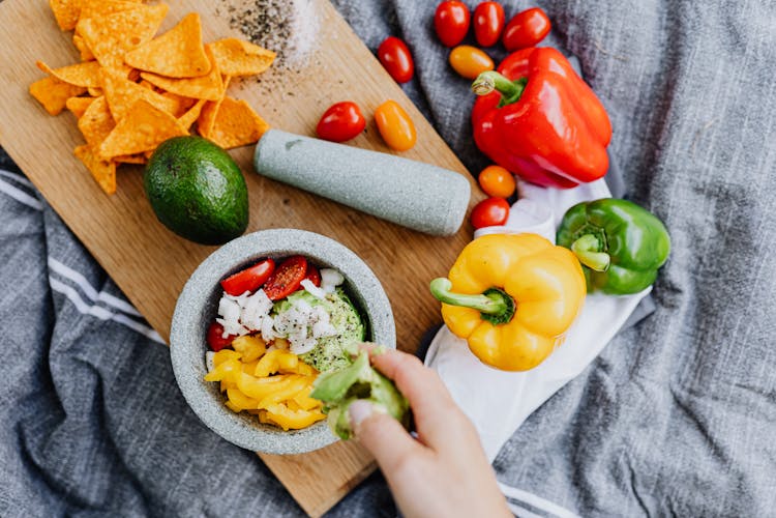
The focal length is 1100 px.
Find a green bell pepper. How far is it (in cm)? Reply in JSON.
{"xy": [615, 245], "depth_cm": 71.1}
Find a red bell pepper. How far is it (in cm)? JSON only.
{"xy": [541, 120], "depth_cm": 69.7}
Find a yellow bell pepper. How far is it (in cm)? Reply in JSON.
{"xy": [511, 298], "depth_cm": 67.8}
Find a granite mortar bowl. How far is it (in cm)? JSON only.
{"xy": [205, 312], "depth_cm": 65.0}
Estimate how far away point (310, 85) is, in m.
0.718
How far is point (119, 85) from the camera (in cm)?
68.0
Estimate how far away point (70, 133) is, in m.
0.705
